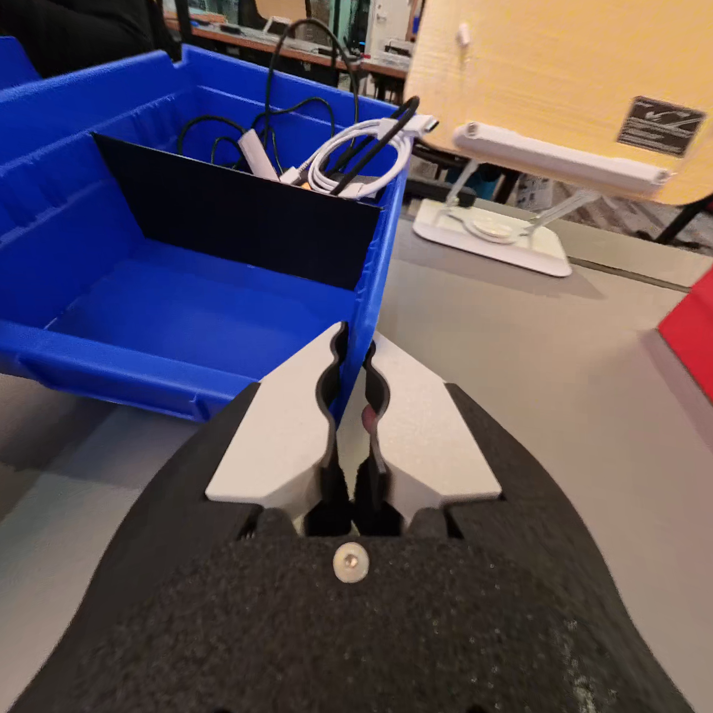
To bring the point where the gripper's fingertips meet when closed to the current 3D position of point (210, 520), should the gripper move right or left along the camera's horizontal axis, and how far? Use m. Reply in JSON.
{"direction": "left", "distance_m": 0.028}

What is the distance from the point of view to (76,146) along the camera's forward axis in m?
0.186

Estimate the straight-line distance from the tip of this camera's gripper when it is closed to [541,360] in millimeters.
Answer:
227

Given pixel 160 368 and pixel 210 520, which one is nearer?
pixel 210 520

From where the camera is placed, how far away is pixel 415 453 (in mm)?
72

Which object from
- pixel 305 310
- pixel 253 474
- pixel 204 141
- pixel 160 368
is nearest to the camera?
pixel 253 474

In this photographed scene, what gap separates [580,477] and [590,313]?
234mm

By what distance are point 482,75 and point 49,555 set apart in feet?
1.616

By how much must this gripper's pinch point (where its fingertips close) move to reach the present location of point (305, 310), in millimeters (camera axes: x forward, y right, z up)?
(83, -39, 21)

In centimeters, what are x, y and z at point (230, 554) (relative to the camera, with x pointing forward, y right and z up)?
(5.1, -2.1, -3.4)

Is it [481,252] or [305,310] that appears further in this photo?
[481,252]

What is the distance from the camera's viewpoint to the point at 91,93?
0.624 ft

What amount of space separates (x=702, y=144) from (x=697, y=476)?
323 mm

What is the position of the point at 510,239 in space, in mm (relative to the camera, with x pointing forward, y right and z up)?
(442, 227, 173)

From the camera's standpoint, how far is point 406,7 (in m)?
3.982

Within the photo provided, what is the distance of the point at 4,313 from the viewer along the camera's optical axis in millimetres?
166

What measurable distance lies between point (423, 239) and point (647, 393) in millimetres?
304

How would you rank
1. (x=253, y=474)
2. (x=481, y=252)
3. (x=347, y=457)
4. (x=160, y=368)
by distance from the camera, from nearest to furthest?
(x=253, y=474) → (x=160, y=368) → (x=347, y=457) → (x=481, y=252)

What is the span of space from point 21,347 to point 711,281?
53.2 centimetres

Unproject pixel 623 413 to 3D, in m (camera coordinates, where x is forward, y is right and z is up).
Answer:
(0.259, 0.231, -0.049)

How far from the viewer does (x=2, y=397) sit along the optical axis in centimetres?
18.8

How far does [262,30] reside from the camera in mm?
2015

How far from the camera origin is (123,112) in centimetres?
21.4

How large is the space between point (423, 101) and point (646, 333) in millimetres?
359

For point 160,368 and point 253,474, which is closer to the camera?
point 253,474

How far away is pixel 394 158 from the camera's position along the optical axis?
293mm

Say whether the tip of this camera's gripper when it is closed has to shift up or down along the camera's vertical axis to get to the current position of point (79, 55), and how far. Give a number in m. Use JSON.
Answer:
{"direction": "up", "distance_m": 0.678}
